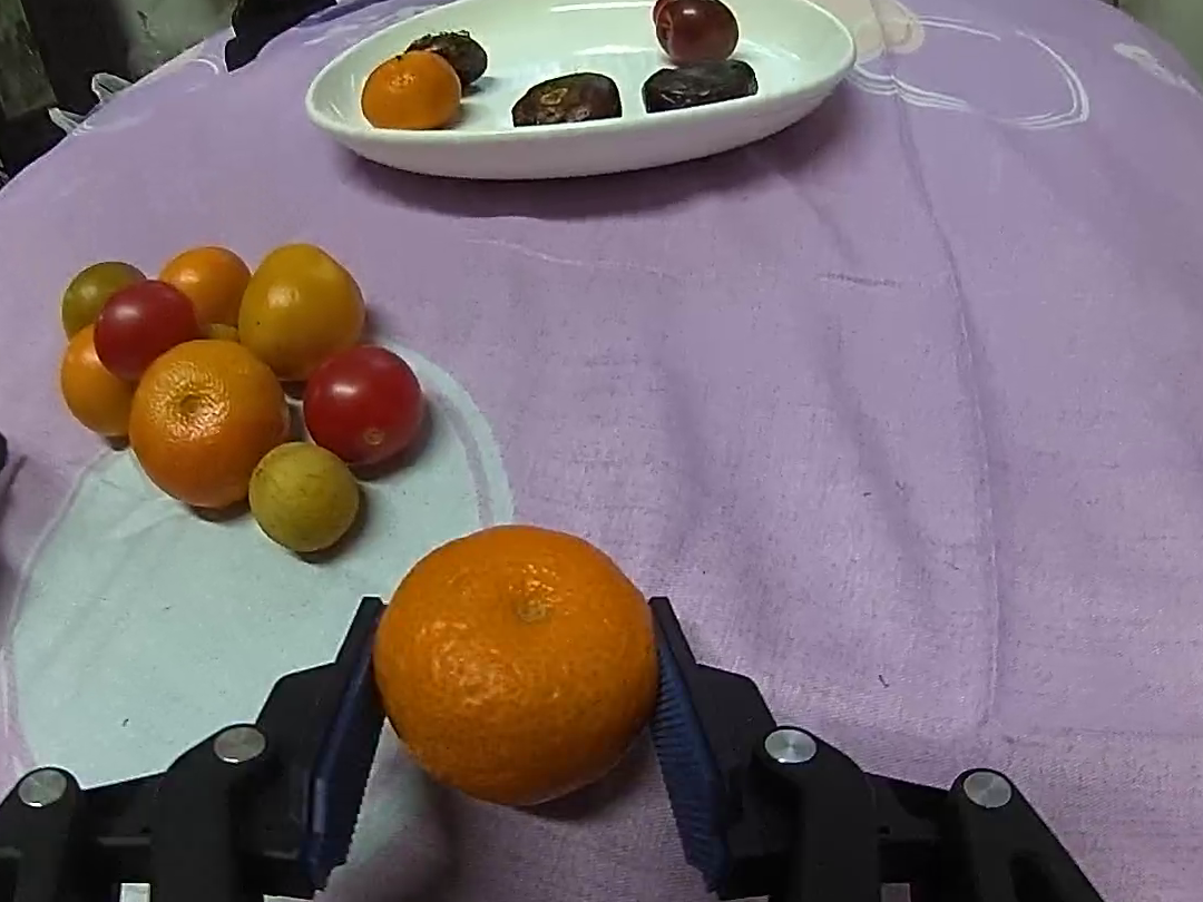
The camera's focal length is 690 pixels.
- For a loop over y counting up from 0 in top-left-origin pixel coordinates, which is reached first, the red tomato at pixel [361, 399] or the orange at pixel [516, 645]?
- the red tomato
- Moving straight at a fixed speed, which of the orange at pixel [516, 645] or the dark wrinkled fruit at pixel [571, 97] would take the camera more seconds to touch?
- the dark wrinkled fruit
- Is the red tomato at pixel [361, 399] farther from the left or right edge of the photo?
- right
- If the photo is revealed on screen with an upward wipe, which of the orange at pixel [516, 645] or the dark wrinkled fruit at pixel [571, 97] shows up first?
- the orange
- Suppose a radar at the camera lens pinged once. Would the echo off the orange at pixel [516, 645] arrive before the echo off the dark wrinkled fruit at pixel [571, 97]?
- yes
